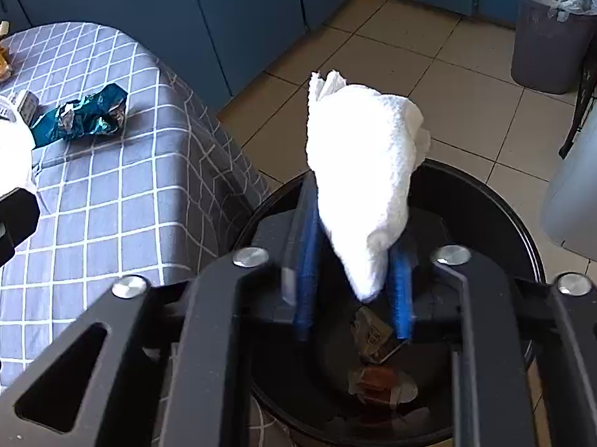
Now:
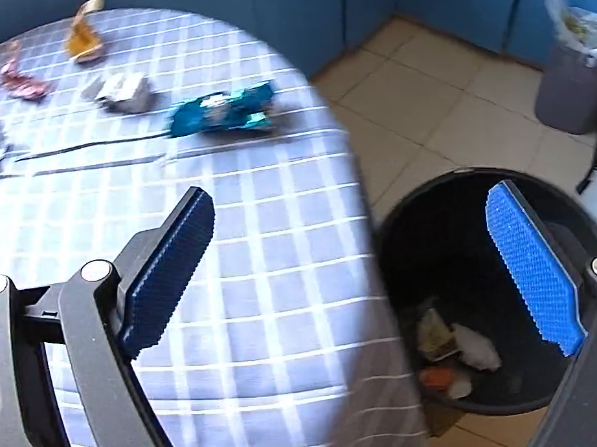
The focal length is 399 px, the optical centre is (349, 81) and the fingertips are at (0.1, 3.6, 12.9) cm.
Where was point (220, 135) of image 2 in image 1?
[77, 142]
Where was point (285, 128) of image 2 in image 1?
[132, 130]
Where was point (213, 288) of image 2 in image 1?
[49, 290]
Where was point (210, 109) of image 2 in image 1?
[62, 119]
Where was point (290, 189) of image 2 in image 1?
[121, 193]
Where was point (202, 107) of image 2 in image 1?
[56, 117]
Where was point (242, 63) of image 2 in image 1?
[112, 67]
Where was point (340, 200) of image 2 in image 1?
[157, 204]
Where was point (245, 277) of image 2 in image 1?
[73, 280]
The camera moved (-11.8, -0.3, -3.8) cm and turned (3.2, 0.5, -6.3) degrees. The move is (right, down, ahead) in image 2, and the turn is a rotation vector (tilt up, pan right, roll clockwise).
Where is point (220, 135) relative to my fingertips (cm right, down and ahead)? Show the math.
Same point in image 1: (77, 142)
Lens distortion: too large to triangulate
Depth by eye ~ 28.7 cm
Right of the camera ~ -9.7 cm
Down from the camera ~ 4.0 cm
From the fingertips = (right, down, depth) - fingertips = (-9.7, 4.0, 28.7) - (0.1, 3.6, 12.9) = (-9.8, 0.4, 15.8) cm
If I closed now, would that point be between the fingertips? no
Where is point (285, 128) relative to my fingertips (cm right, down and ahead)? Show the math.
Same point in image 1: (132, 130)
Lens distortion: too large to triangulate
Depth by eye ~ 29.4 cm
Right of the camera = (x - centre x) * depth / focal length = (285 - 349) * 29.4 / 399 = -4.7 cm
Down from the camera = (y - centre y) * depth / focal length = (128 - 81) * 29.4 / 399 = 3.5 cm
From the fingertips = (right, down, depth) - fingertips = (-4.7, 3.5, 29.4) - (0.1, 3.6, 12.9) = (-4.8, -0.1, 16.5) cm
If I closed now, would that point be between the fingertips? no
